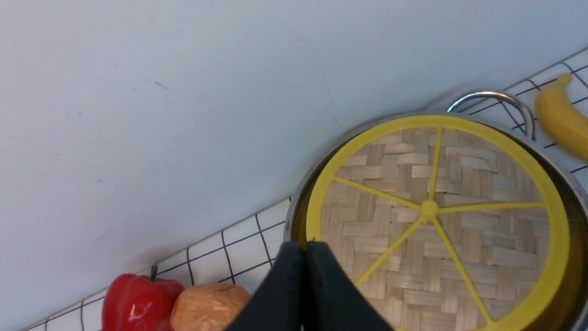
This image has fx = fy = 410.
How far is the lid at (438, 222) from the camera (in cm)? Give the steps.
Actual span ≈ 21.1 cm
Edges: (307, 221), (567, 223)
Span in pixels = √((567 - 307)² + (223 - 221)²) = 260 px
Distance from the camera = focal length × actual span / span in pixels = 410 × 21.1 / 260 = 33.3 cm
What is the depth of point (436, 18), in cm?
38.2
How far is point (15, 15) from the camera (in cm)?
24.3
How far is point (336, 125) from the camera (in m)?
0.447
